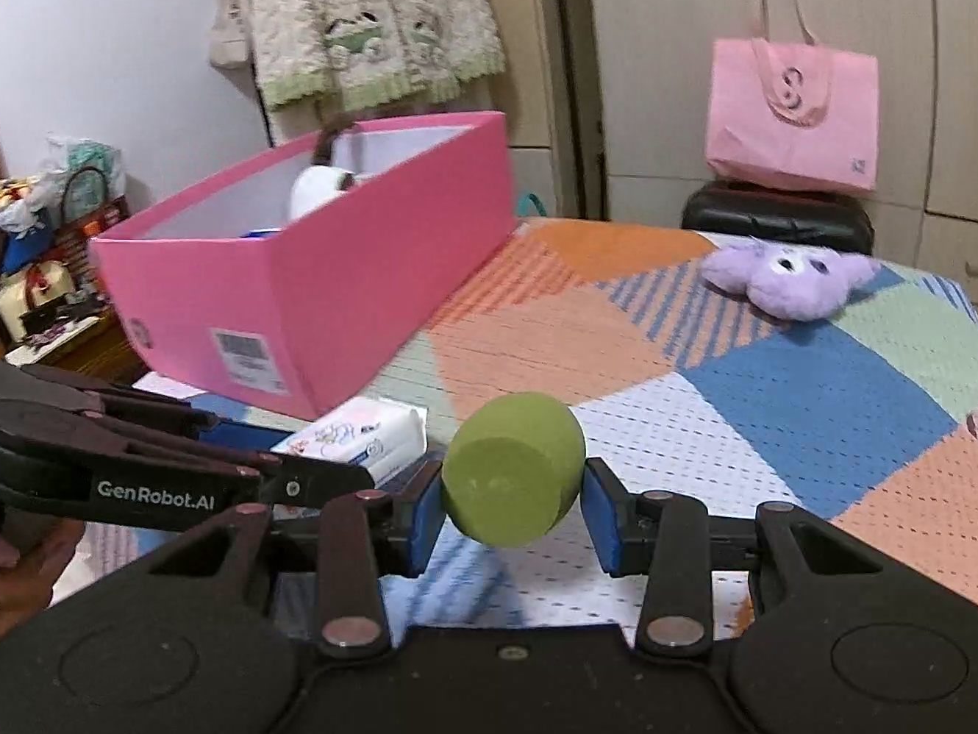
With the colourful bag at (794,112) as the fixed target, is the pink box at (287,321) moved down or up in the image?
Up.

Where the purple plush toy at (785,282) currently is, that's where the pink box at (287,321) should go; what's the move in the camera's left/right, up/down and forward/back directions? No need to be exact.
Right by 27 cm; up by 3 cm; forward by 5 cm.

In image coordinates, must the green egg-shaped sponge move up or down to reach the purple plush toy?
Up.

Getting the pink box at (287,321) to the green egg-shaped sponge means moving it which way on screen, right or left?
Right.

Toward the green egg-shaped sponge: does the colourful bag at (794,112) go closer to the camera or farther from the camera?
Closer.

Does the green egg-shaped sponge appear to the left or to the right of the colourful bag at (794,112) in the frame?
Left.

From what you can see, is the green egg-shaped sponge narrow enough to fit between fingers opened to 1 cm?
No.

